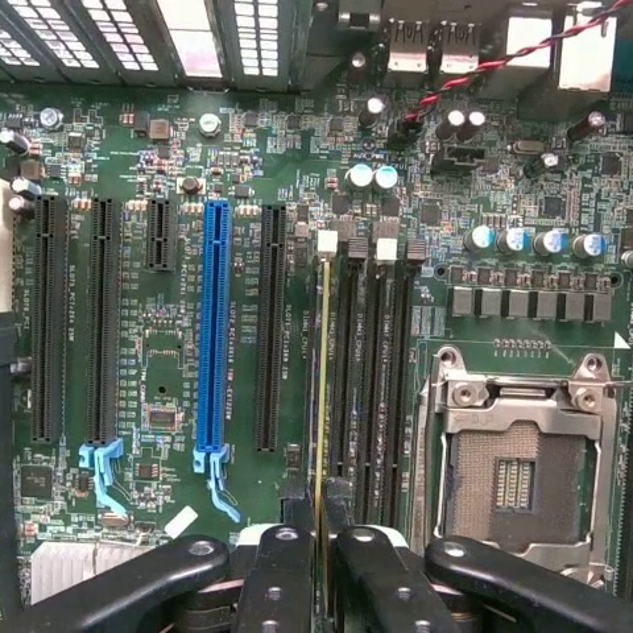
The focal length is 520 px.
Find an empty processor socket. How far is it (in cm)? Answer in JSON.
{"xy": [516, 480], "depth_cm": 19.8}
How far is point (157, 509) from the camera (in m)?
0.200
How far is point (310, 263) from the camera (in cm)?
19.5
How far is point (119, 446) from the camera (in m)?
0.196
